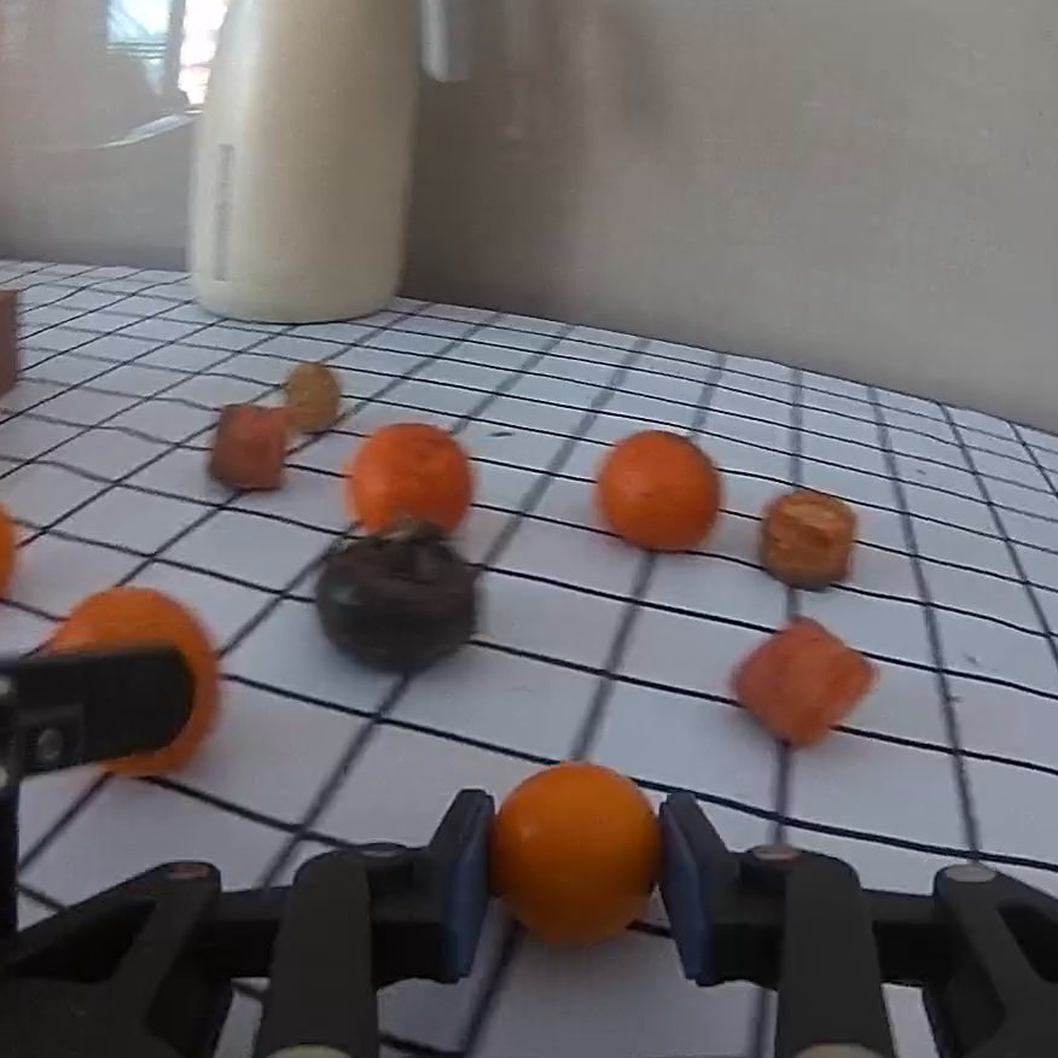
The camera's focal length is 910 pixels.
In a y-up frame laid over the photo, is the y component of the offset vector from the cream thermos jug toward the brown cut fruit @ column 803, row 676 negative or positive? Negative
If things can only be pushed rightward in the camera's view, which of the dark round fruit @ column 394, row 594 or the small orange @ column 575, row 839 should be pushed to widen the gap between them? The small orange
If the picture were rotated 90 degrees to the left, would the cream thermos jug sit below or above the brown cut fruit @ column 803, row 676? Below
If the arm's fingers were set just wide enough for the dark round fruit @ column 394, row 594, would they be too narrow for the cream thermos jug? Yes
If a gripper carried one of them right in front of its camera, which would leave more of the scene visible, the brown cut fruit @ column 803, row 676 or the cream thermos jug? The brown cut fruit
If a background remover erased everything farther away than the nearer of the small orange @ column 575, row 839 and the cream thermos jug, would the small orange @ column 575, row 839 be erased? No
